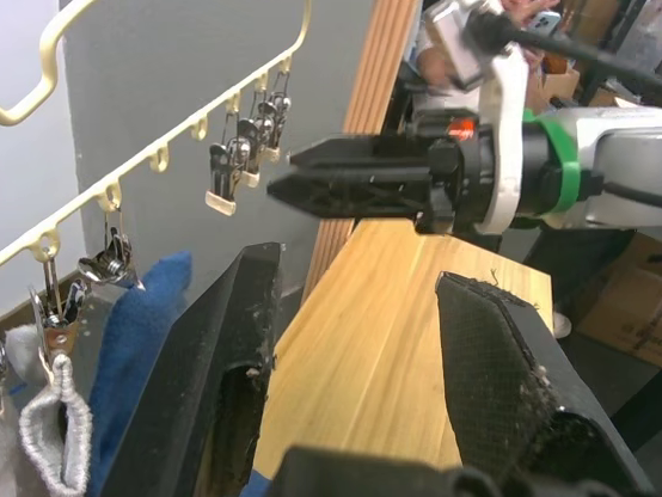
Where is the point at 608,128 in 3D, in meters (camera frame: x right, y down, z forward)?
(0.129, -0.055, 0.215)

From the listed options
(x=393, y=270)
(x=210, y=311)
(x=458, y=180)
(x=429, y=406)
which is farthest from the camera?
(x=393, y=270)

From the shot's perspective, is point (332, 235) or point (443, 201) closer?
point (443, 201)

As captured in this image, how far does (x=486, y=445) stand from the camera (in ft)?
0.239

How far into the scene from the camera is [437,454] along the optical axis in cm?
37.6

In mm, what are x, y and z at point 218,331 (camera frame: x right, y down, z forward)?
(-17, 12, 68)

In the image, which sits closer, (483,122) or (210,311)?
(210,311)

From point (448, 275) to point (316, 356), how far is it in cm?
36.2

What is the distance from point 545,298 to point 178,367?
1.889 ft

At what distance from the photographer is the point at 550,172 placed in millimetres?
216

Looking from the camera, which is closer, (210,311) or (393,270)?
(210,311)

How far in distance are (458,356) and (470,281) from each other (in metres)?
0.016

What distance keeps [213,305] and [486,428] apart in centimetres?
4.8

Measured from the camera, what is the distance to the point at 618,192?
21.6cm

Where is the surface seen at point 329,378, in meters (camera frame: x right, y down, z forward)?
(-0.002, 0.119, 0.429)

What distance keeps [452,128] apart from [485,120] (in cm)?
1.5

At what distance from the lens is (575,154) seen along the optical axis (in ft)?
0.707

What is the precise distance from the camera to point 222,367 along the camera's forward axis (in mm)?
63

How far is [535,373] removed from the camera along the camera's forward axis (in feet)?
0.216

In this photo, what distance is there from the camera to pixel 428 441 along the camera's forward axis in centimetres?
38.7

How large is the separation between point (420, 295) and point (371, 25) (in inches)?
11.74

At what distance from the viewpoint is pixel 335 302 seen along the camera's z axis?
52.6 centimetres

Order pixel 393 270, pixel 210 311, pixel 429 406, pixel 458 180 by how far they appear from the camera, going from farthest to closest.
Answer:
1. pixel 393 270
2. pixel 429 406
3. pixel 458 180
4. pixel 210 311
